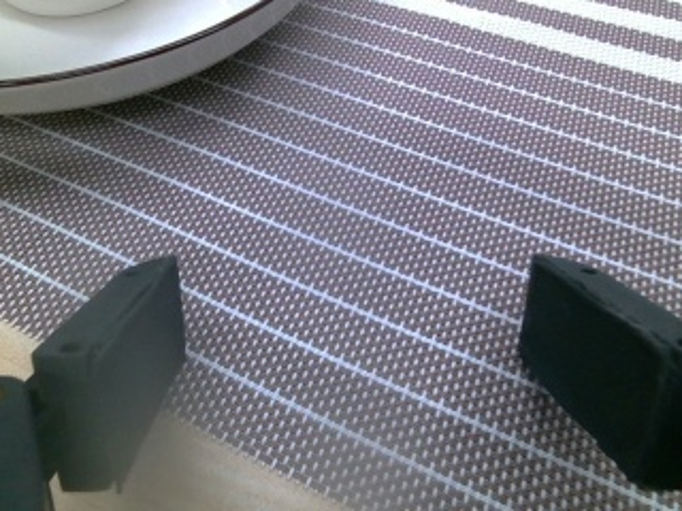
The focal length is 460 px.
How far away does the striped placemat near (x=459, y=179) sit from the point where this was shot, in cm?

12.9 centimeters

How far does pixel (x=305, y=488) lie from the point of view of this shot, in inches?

3.5 inches

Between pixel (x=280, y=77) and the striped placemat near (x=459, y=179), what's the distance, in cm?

6.5 centimeters

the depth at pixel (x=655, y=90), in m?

0.149 meters

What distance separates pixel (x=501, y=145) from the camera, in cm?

13.6 centimeters

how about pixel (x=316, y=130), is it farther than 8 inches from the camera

no

